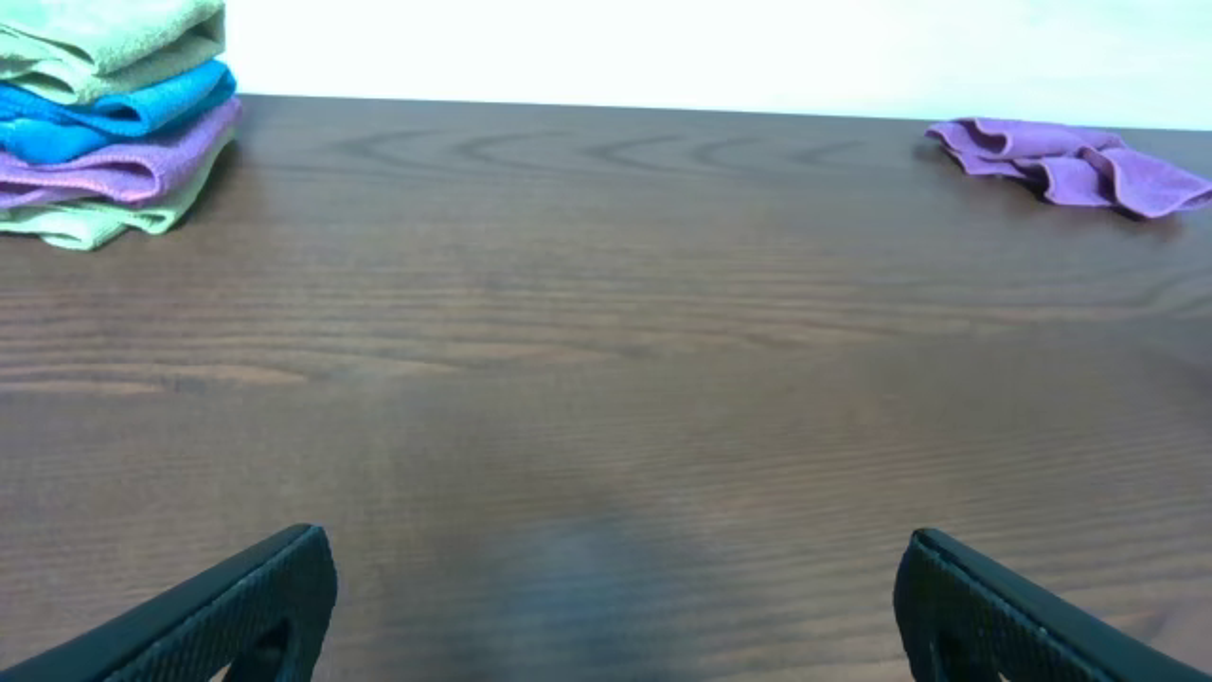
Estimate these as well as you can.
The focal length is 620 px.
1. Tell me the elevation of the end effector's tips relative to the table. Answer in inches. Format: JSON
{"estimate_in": 5.7}
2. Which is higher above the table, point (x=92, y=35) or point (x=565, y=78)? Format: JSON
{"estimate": "point (x=92, y=35)"}
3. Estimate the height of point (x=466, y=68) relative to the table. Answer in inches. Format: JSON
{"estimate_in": 1.0}
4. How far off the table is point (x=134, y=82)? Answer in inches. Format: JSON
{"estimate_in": 3.2}
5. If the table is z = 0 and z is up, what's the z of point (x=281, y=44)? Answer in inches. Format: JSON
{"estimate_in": 1.5}
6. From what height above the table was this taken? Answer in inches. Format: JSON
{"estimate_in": 9.2}
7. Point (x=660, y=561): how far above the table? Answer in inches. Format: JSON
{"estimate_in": 0.0}
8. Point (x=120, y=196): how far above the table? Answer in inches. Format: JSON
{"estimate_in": 1.3}
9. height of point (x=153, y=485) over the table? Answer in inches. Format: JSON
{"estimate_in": 0.0}
